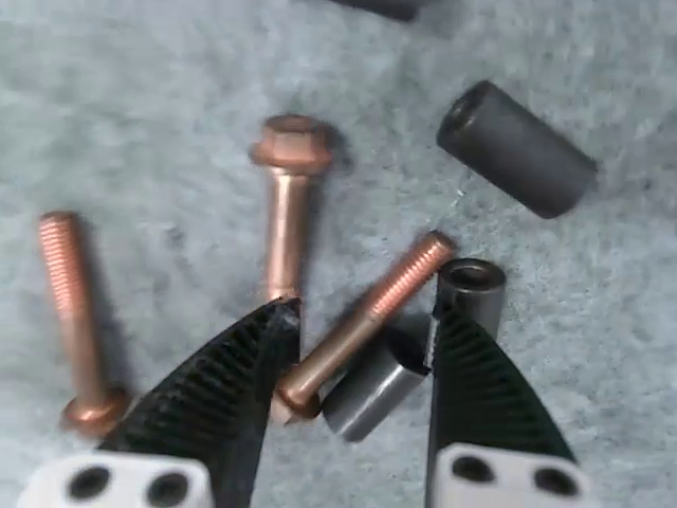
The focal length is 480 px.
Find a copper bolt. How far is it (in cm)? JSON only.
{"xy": [365, 311], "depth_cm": 14.0}
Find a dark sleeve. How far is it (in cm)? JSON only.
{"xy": [518, 148], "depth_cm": 10.9}
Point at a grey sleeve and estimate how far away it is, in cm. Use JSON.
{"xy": [370, 395], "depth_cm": 14.4}
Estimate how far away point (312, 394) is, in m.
0.152
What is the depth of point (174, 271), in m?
0.148
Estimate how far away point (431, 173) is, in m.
0.127
